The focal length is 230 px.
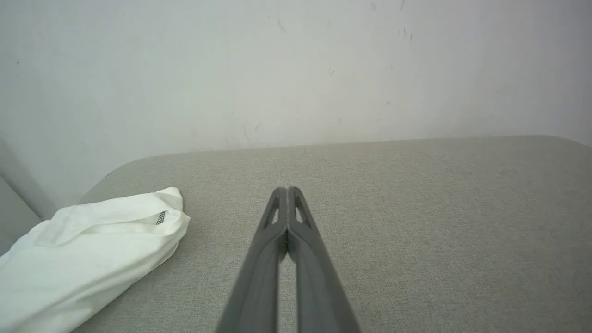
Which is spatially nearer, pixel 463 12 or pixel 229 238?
pixel 229 238

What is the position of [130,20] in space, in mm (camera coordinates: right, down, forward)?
(-350, -305, 471)

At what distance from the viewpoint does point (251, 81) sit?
1.830ft

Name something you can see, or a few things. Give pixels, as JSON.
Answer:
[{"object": "grey strip", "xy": [18, 185]}]

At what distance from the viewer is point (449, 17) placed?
1.601 ft

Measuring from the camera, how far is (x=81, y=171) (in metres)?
0.694

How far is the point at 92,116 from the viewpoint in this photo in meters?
0.592

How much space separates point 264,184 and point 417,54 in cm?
48.2

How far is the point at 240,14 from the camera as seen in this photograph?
1.558 ft

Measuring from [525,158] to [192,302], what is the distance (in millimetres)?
552

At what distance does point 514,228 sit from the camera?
0.259 meters

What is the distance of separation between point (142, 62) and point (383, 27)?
1.830ft

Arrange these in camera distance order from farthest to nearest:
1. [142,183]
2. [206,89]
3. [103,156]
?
1. [103,156]
2. [206,89]
3. [142,183]

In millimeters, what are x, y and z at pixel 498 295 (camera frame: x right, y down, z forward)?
(195, 127, 205)

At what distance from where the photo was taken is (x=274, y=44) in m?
0.511

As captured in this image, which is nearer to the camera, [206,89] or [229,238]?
[229,238]

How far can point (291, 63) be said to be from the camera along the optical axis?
53.5 cm

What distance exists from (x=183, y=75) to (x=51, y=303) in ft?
1.610
